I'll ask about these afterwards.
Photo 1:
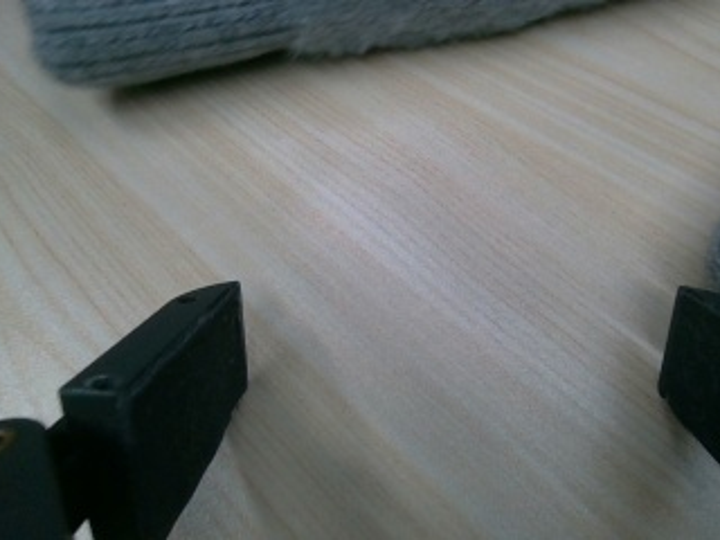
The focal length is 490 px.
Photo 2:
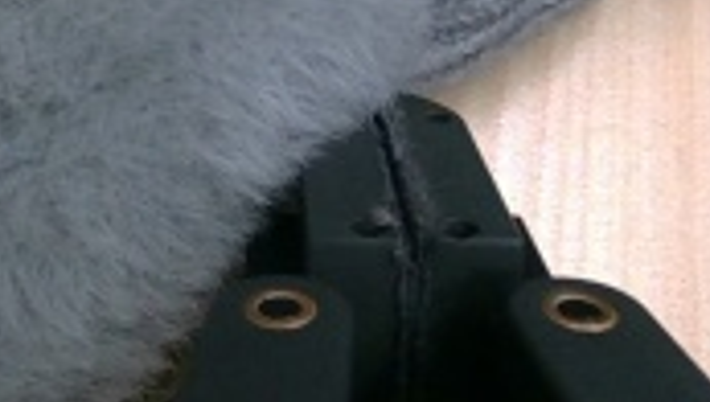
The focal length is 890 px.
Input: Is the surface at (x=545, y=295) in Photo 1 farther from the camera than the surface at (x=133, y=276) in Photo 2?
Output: yes
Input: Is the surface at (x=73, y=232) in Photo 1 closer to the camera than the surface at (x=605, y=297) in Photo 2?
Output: no
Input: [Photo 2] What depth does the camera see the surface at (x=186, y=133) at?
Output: approximately 3.5 inches
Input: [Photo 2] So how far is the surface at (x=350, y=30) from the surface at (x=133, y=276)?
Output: approximately 1.4 inches
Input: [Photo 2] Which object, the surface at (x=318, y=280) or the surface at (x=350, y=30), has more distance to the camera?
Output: the surface at (x=350, y=30)
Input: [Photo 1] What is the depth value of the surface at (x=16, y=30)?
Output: approximately 6.6 inches
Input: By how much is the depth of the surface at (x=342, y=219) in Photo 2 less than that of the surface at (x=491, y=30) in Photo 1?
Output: 2.6 inches
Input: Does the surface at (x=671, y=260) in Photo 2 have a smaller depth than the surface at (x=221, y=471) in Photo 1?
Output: no
